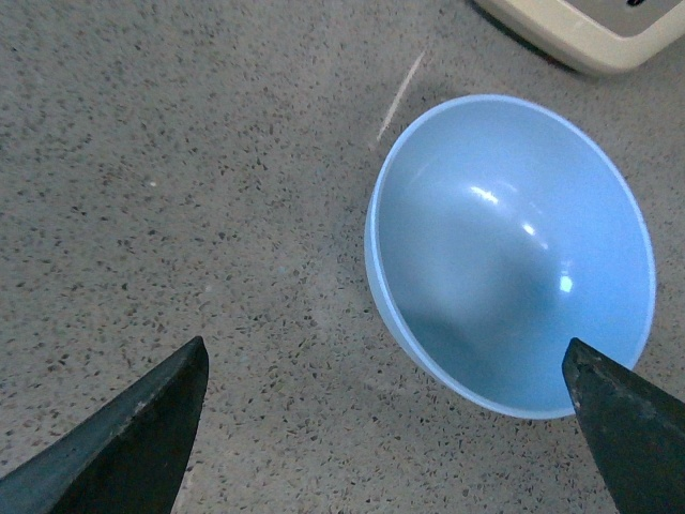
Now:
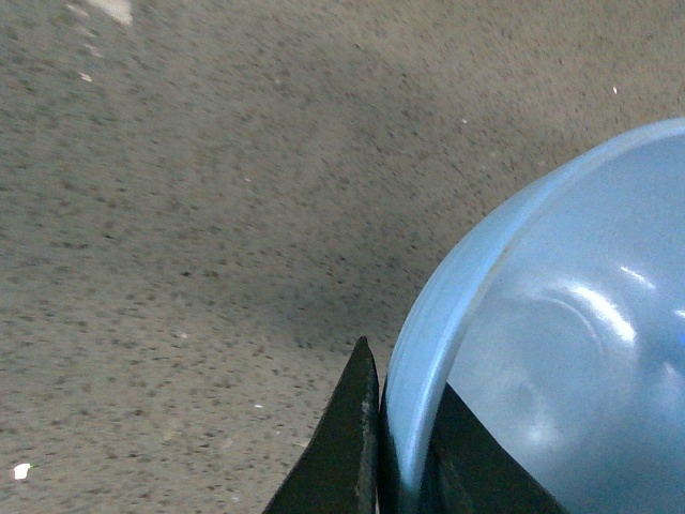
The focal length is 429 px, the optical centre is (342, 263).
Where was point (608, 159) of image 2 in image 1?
moved
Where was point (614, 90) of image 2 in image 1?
out of view
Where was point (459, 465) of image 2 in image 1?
on the gripper
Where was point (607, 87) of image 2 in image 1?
out of view
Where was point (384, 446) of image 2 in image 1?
on the gripper
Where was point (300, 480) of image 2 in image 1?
on the gripper
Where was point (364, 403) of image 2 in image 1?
on the gripper
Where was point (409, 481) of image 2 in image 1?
on the gripper
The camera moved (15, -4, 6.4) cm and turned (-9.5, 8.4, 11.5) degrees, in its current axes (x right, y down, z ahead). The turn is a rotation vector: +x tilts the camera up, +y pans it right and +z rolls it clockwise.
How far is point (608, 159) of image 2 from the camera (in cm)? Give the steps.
Same point in image 1: it moved, so can't triangulate
Estimated depth ≈ 7.1 cm
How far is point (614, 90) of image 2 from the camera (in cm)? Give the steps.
Same point in image 1: out of view, so can't triangulate
Estimated depth ≈ 31.7 cm
